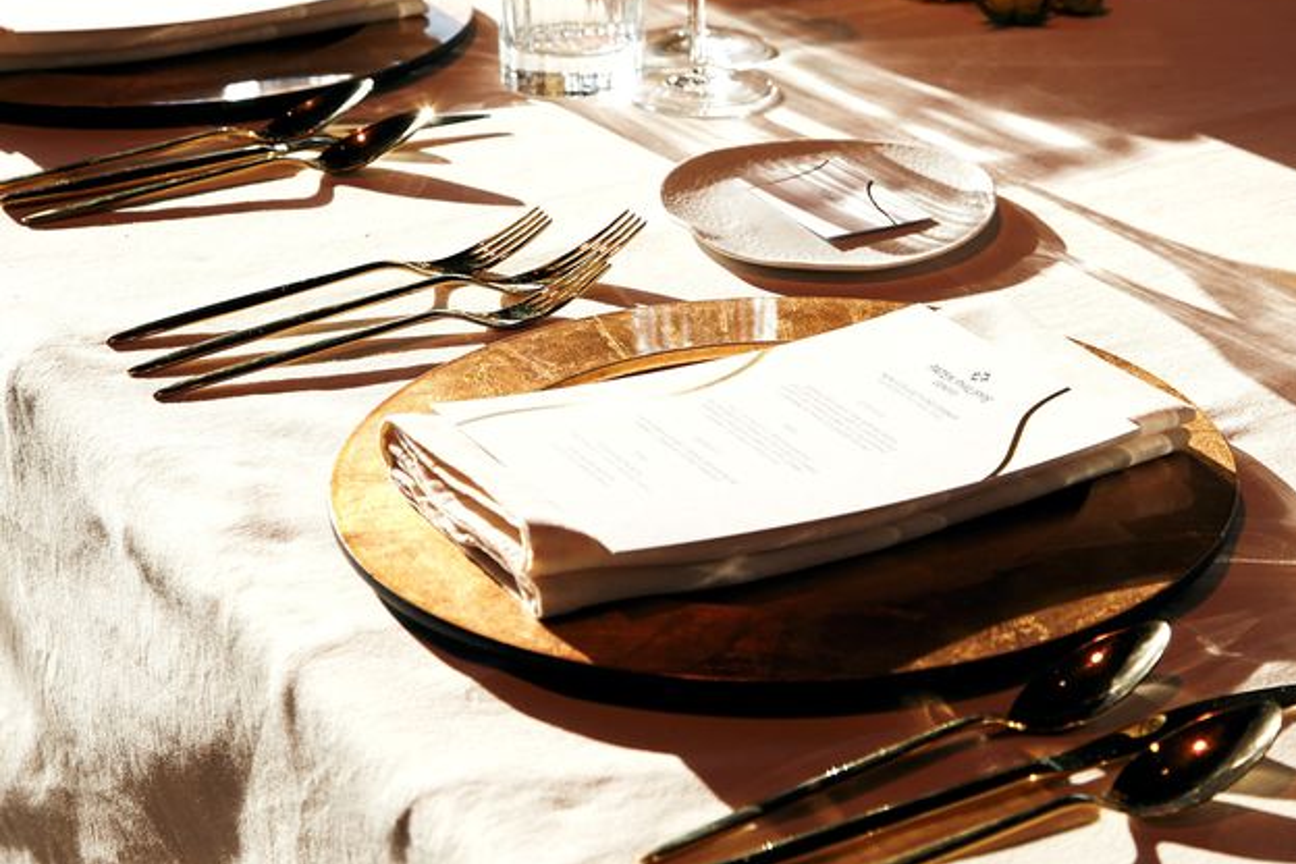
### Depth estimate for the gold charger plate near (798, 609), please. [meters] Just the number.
1.30

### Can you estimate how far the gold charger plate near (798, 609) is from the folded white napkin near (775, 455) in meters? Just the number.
0.07

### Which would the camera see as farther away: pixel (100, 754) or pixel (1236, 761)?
pixel (100, 754)

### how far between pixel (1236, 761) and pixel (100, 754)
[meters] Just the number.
0.45

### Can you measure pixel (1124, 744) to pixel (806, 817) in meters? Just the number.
0.11

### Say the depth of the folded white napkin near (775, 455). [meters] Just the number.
1.35

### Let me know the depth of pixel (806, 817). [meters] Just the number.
1.22

